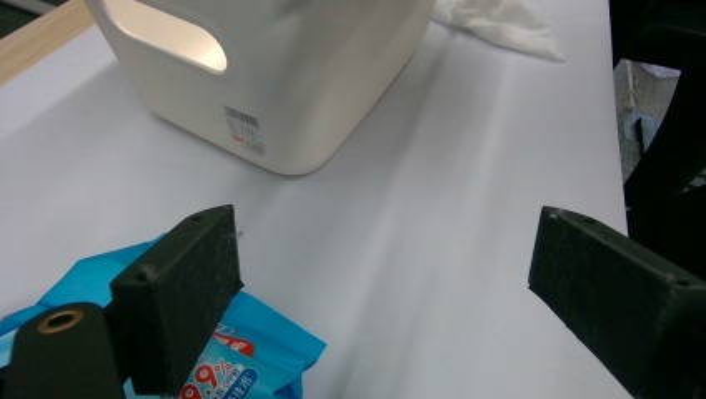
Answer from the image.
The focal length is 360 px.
How far away from the viewer does point <127, 152> sit in centimeters? A rough figure will do. -> around 27 cm
So how far is point <252, 193> from point <127, 152> in centimeters? A rough figure will do. -> around 10 cm
Please verify whether the lens is less than 10 cm from point <245, 208>. Reply YES or NO. -> NO
is point <248, 323> closer than 30 cm to the camera
Reply YES or NO. -> YES
Which is at less depth: point <603, 138> or point <252, 193>? -> point <252, 193>
What is the distance between the camera and point <357, 197> in centimeters? A rough figure will do. -> around 27 cm
